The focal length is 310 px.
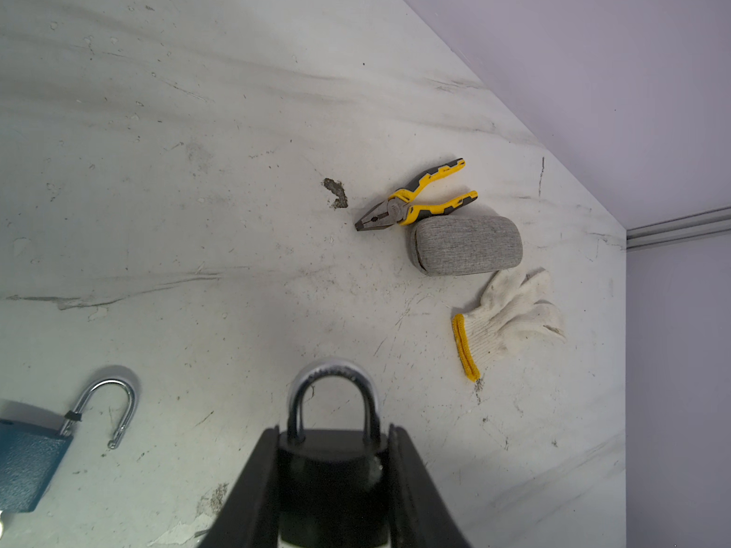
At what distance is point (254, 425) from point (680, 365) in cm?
68.3

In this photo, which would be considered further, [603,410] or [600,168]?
[600,168]

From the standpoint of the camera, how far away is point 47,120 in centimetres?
18.3

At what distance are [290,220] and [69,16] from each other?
199mm

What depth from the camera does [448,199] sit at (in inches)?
15.06

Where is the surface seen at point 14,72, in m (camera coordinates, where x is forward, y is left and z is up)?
(0.177, 0.222, 0.119)

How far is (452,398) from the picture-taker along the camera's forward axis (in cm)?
34.4

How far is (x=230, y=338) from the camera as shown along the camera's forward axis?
0.228 meters

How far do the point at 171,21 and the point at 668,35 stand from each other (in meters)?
0.530

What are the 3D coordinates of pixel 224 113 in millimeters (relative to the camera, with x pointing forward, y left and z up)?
(249, 117, 124)

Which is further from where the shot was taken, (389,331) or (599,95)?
(599,95)

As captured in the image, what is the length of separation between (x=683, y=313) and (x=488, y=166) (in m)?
0.447

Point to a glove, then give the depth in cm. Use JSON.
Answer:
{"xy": [508, 319], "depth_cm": 39.6}

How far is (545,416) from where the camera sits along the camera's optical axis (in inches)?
16.95

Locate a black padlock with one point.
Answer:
(333, 483)

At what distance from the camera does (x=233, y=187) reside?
245 millimetres

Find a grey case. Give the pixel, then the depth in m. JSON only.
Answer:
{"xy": [466, 244], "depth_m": 0.336}

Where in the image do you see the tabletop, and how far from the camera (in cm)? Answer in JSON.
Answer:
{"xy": [138, 188], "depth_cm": 20.7}

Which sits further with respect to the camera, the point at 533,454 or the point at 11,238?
the point at 533,454

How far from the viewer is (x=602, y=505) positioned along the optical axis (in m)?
0.474

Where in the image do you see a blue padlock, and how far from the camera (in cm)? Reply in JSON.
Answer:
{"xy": [7, 466], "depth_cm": 14.7}

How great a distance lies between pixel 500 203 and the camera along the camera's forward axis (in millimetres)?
443
